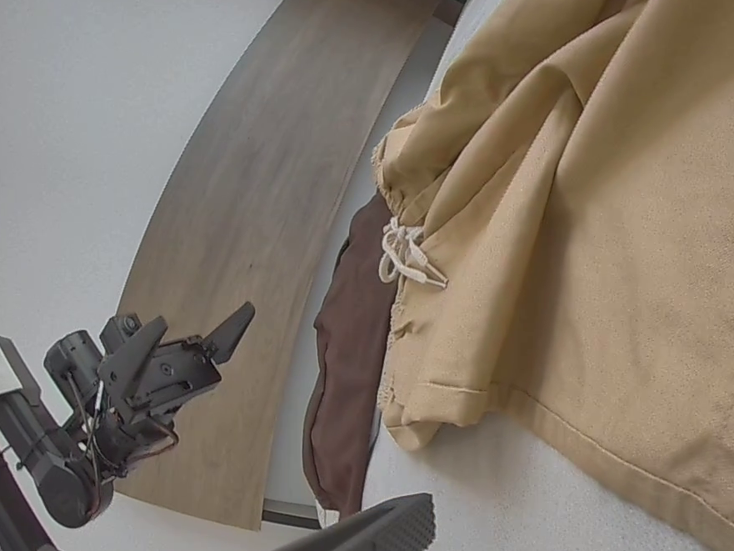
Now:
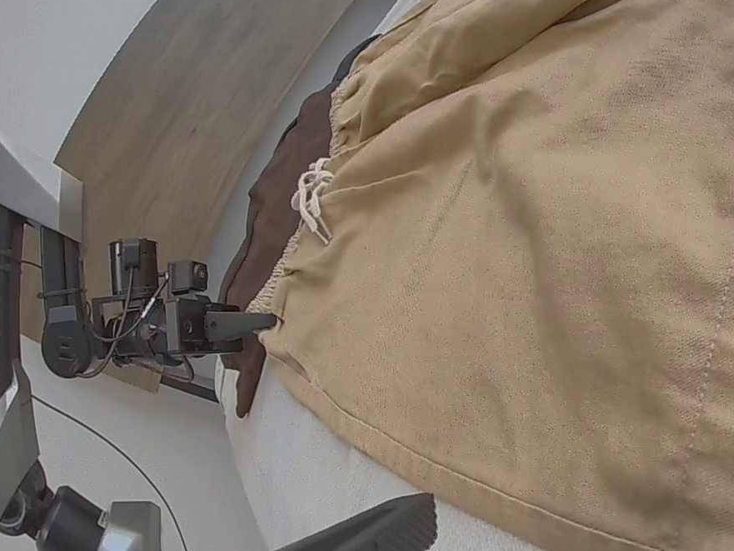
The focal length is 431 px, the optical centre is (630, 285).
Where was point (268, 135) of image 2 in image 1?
[327, 255]
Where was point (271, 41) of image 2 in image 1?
[310, 162]
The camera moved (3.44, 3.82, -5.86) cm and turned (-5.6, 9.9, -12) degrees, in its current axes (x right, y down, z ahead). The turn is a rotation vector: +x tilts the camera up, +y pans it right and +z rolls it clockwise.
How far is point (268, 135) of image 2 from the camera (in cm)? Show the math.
Same point in image 1: (327, 255)
Lens distortion: too large to triangulate
Depth ≈ 74.8 cm
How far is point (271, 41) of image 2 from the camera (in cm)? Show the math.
Same point in image 1: (310, 162)
Lens distortion: too large to triangulate
Depth ≈ 71.3 cm
